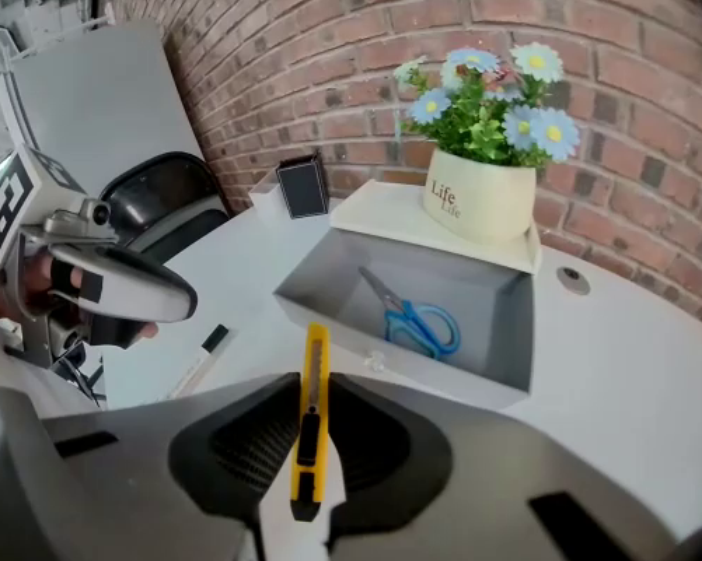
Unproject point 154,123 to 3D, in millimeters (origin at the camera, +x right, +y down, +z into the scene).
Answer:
(-615, -515, 404)

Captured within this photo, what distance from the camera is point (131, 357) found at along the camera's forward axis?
217 millimetres

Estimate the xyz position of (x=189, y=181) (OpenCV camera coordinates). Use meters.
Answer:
(-0.538, -0.342, 0.549)

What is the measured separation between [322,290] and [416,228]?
0.449ft

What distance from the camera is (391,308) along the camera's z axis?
240 mm

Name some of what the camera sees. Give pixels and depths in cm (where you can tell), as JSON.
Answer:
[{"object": "black-and-white marker pen", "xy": [202, 354], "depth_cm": 21.0}, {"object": "yellow utility knife", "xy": [313, 396]}, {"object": "small round fitting", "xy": [572, 281]}, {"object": "open grey box", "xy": [331, 304], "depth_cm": 25.9}]

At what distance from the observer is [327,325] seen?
19.3 centimetres

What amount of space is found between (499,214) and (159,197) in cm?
83.0

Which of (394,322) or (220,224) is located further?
(220,224)

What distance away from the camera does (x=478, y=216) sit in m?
0.189

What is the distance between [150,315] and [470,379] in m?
0.218

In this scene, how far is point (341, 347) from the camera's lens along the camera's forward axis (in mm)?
221

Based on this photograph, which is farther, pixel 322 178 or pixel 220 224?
pixel 220 224

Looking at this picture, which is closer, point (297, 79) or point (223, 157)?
point (297, 79)

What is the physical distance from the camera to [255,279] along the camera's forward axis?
32.1cm

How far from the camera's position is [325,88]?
0.333 metres

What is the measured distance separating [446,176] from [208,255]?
18.09 inches

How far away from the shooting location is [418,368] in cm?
16.3
